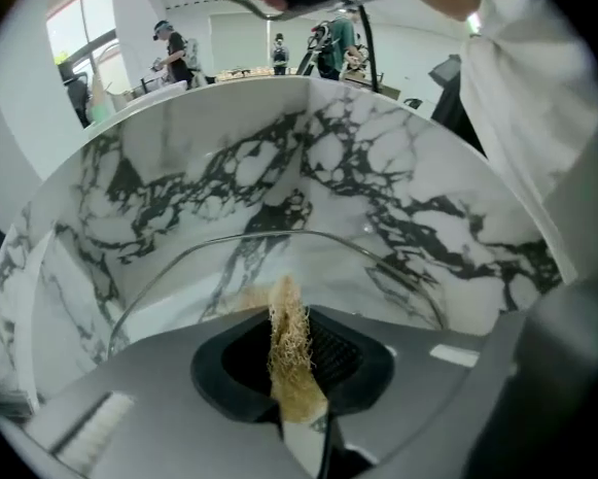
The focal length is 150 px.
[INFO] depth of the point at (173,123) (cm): 9.1
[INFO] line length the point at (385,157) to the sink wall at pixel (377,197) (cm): 3.6
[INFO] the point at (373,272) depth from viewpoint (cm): 17.5
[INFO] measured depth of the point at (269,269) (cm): 18.3
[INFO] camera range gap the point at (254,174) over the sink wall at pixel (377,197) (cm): 6.0
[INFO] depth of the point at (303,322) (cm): 9.1
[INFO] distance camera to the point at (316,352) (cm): 8.5
